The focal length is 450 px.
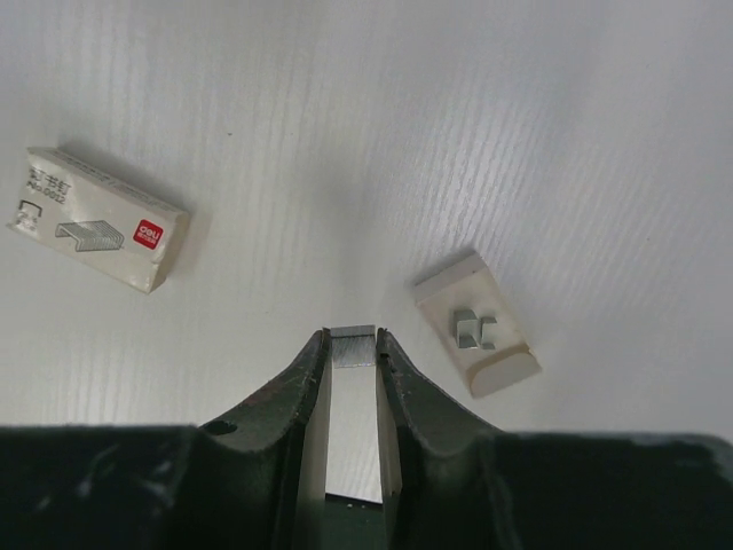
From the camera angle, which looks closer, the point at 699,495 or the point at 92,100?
the point at 699,495

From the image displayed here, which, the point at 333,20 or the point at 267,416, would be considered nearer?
the point at 267,416

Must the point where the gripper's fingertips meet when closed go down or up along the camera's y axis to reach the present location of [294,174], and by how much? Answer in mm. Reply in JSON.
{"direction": "up", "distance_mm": 58}

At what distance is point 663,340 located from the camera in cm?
18.9

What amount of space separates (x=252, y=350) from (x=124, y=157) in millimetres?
90

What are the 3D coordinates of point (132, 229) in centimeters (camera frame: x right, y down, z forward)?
(-8.2, -1.7, 15.6)

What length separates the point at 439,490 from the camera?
0.048 meters

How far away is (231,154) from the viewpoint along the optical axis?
16.2cm

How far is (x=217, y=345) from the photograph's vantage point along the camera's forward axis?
0.628ft

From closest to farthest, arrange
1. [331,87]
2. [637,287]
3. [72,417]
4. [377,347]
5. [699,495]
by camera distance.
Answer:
[699,495] < [377,347] < [331,87] < [637,287] < [72,417]

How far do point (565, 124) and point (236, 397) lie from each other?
6.82 inches

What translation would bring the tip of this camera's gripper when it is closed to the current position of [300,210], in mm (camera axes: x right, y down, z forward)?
(-21, -46, 20)

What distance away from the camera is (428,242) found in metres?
0.174

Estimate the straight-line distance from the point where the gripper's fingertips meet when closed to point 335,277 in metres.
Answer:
0.038

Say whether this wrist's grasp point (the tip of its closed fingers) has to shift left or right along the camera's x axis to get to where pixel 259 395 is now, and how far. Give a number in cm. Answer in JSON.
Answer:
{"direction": "left", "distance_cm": 1.8}

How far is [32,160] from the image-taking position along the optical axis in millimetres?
149

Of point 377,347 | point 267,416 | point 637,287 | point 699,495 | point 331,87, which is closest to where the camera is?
point 699,495

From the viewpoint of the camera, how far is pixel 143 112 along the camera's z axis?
6.18 inches

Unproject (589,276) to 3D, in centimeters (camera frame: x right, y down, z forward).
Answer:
(8.9, -0.1, 17.8)

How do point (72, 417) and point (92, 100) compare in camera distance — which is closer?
point (92, 100)

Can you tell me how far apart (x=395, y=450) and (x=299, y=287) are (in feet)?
0.368

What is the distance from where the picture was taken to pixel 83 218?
154 mm

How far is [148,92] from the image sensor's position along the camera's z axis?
154 mm

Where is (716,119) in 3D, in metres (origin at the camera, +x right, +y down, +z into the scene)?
(0.123, -0.056, 0.156)

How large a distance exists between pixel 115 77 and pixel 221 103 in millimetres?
37
